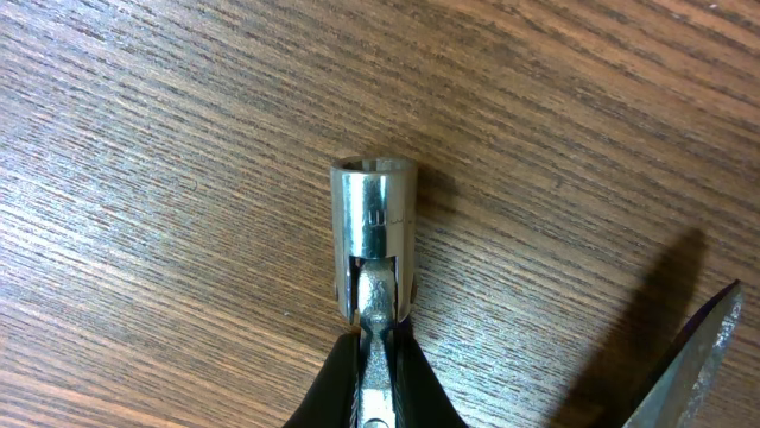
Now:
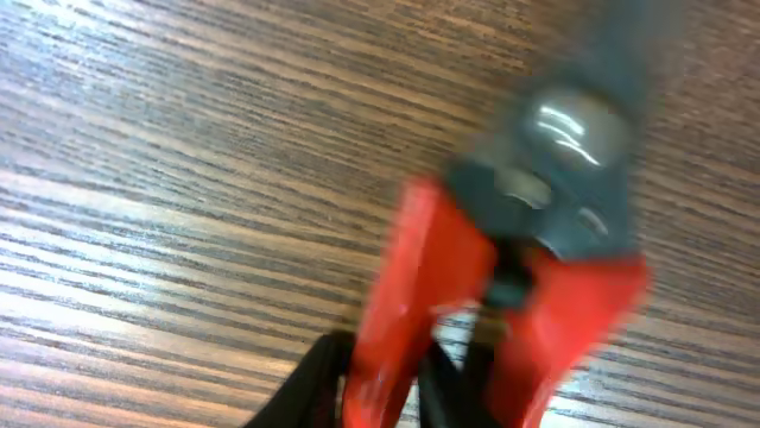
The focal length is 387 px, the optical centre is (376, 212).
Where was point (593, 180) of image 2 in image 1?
out of view
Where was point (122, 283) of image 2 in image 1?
out of view
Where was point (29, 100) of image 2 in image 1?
[189, 381]
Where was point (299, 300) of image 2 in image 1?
out of view
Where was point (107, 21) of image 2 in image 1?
[261, 344]
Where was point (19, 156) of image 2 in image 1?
[173, 412]
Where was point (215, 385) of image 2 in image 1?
out of view
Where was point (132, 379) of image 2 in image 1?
out of view
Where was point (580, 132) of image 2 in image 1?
out of view
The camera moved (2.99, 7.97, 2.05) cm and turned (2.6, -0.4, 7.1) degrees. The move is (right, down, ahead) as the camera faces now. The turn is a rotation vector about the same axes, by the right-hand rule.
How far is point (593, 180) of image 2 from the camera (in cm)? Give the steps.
In image 1: out of view, so can't triangulate
Depth ≈ 8.4 cm
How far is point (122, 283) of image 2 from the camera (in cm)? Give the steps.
In image 1: out of view, so can't triangulate
Depth ≈ 9.3 cm
